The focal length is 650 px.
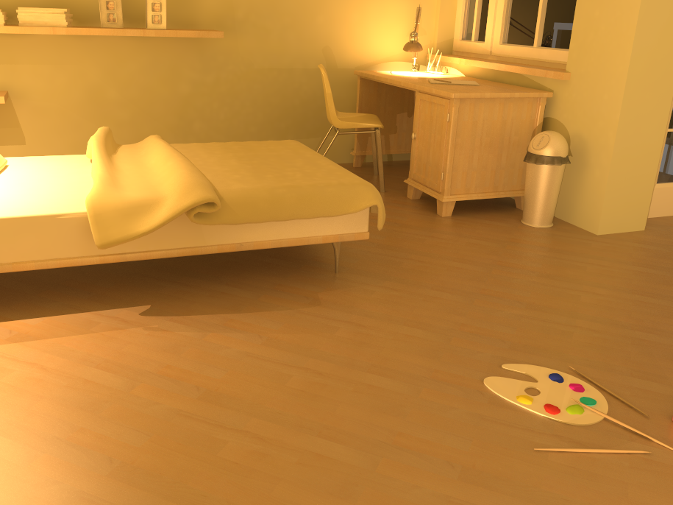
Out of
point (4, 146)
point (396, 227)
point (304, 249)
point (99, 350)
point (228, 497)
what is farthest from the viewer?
point (4, 146)

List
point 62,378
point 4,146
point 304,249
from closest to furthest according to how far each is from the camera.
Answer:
1. point 62,378
2. point 304,249
3. point 4,146

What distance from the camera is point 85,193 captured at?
263 cm

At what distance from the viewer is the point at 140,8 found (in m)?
4.23

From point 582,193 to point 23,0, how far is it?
355 cm

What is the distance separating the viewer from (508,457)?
5.83 ft

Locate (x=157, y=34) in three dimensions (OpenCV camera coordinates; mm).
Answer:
(-1117, -1363, 4042)

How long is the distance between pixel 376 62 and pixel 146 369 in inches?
138

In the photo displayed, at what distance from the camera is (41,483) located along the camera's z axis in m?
1.59

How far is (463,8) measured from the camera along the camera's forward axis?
4.89 metres

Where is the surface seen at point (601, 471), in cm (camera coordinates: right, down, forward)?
(70, 58, 174)

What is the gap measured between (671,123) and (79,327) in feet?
11.2

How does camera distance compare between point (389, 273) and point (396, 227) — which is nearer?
point (389, 273)

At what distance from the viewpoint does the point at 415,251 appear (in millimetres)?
3287

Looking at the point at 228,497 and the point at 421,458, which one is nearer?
the point at 228,497

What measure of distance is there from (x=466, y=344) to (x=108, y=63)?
3.16 meters

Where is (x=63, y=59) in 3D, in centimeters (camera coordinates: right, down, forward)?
(-176, -124, 416)

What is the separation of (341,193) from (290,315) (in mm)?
573

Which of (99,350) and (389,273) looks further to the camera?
(389,273)

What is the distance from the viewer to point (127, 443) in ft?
5.75

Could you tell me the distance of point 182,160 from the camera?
9.12 feet

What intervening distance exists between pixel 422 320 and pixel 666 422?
2.95 ft

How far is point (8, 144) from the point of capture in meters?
4.21
